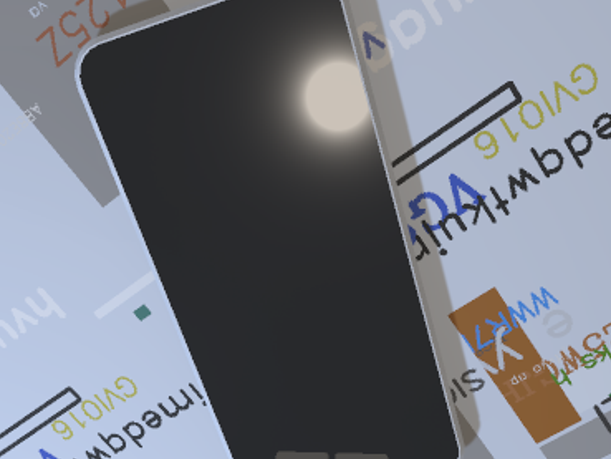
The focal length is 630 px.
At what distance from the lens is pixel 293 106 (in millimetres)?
163

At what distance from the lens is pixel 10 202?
183 millimetres

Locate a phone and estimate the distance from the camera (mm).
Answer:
(275,226), 171 mm

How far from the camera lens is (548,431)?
191mm

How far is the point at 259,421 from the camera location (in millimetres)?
187

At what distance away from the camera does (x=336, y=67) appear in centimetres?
16.0

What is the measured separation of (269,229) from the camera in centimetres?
17.2

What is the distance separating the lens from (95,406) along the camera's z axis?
19.9cm
